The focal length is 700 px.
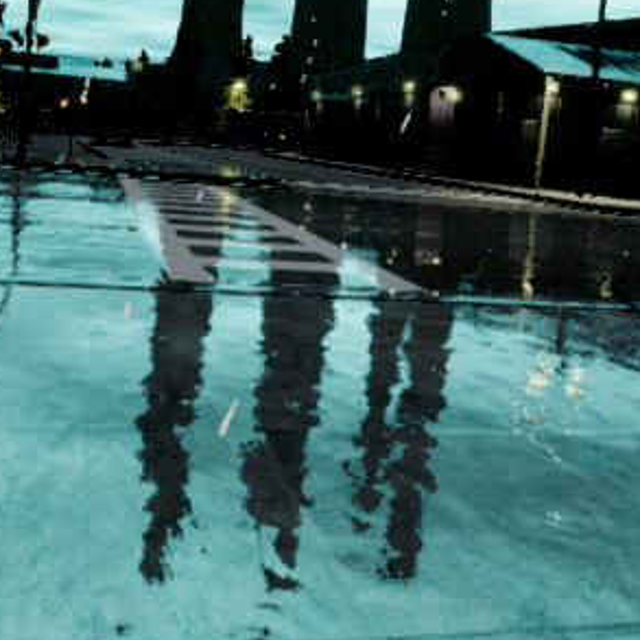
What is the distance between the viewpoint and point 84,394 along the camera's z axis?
127 inches

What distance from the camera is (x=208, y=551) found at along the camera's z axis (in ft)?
7.36

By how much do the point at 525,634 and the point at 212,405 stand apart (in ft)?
5.35

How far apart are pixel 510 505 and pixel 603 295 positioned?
6812mm

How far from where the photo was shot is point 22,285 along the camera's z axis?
197 inches

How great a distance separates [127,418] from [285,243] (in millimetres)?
7475

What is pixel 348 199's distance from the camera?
2000cm

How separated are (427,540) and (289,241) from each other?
27.5 feet

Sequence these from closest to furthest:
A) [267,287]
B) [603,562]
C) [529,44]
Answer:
[603,562]
[267,287]
[529,44]

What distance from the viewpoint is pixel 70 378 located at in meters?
3.39

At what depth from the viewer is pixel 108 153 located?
28687mm

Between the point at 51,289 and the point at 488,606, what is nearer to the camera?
the point at 488,606

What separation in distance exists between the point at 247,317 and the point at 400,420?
174 centimetres

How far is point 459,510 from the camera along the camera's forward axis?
2.74 metres

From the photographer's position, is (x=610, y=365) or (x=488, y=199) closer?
(x=610, y=365)

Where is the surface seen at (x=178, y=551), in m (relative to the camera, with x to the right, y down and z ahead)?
(-0.44, 0.66, 2.22)

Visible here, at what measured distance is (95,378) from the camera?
3431 mm

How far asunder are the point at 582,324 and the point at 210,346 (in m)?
3.26

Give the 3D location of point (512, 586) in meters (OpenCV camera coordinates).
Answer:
(0.54, 0.74, 2.34)

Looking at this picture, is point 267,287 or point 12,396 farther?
point 267,287

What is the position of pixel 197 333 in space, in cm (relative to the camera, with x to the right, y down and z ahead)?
(-78, 6, 440)

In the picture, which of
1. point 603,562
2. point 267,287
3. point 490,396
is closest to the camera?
point 603,562

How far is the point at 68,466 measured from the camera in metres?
2.59
